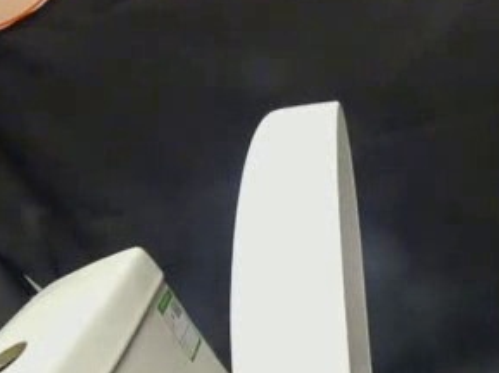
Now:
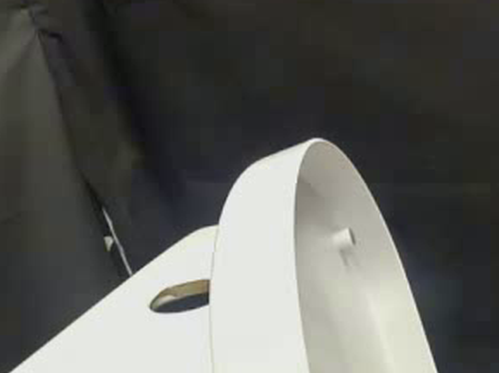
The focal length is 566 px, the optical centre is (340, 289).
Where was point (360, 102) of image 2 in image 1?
[213, 101]
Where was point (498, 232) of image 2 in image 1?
[388, 187]
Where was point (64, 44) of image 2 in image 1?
out of view
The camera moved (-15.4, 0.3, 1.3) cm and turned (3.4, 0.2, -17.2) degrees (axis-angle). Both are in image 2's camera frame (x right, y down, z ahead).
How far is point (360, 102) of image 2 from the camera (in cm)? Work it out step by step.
Match in image 1: (213, 101)
Lens distortion: too large to triangulate
Depth ~ 92.0 cm
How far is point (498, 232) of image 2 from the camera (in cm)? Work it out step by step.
Match in image 1: (388, 187)
Lens distortion: too large to triangulate
Depth ~ 99.4 cm
